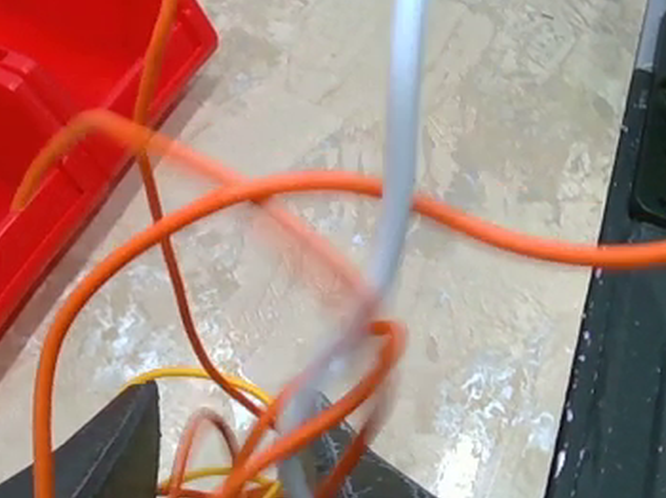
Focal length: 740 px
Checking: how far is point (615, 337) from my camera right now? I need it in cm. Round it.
About 39 centimetres.
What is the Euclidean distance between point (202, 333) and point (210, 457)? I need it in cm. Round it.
About 6 centimetres.
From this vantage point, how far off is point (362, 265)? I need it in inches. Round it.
About 16 inches.
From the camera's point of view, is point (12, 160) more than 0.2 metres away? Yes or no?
Yes.
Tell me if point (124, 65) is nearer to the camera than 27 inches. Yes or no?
Yes.
